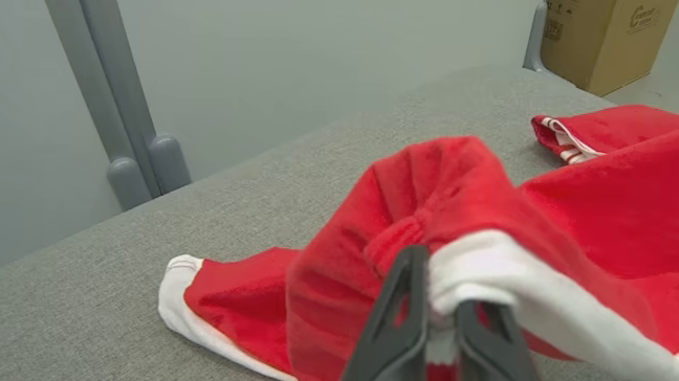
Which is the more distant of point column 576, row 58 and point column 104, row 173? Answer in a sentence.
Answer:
Point column 576, row 58 is further.
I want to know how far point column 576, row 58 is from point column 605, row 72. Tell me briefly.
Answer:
About 9.2 centimetres.
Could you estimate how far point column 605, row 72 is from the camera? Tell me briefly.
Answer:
Estimated at 127.0 centimetres.
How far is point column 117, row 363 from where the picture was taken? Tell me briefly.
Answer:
Somewhere near 31.2 centimetres.
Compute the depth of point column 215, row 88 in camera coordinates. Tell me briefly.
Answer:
Maybe 74.0 centimetres.
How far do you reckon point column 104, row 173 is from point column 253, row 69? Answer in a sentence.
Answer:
It's about 24.0 centimetres.
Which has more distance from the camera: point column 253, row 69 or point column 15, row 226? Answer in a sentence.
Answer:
Point column 253, row 69 is farther.
